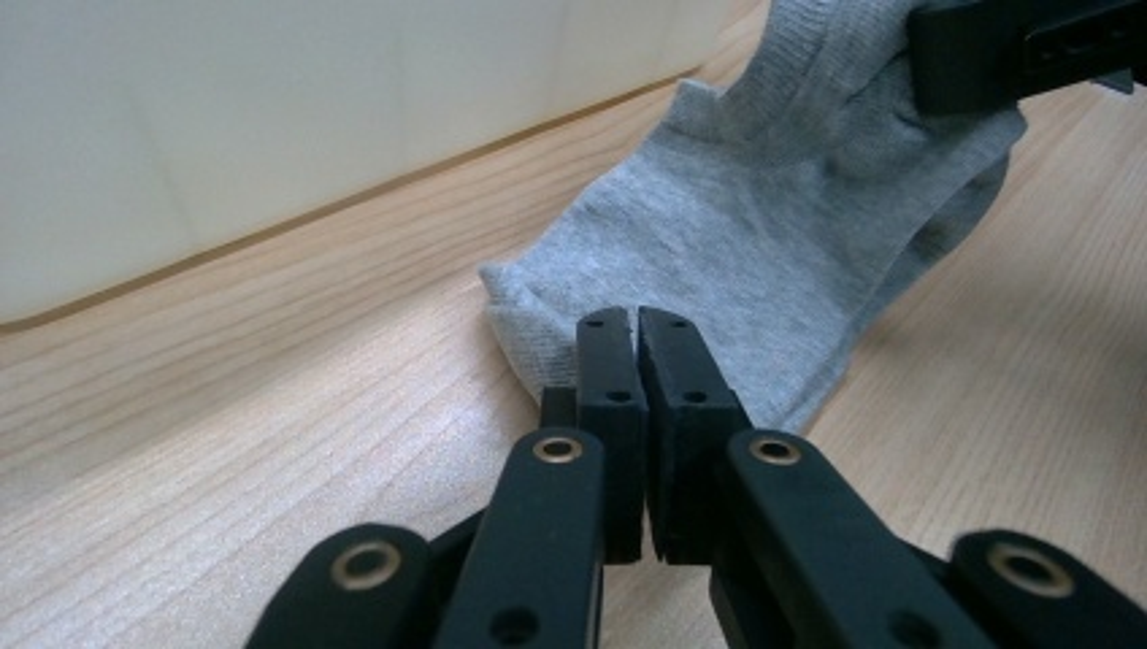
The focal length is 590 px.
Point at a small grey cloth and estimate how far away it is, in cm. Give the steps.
Pixel: (793, 196)
Edges: (659, 125), (857, 340)
Span in the image = √((857 - 659)² + (340 - 125)²) = 292 px
Actual span ≈ 8.1 cm
Distance from the camera = focal length · actual span / span in the image = 590 · 8.1 / 292 = 16.4 cm
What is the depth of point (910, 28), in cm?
12.9
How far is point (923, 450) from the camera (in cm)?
14.4
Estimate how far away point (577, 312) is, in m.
0.136
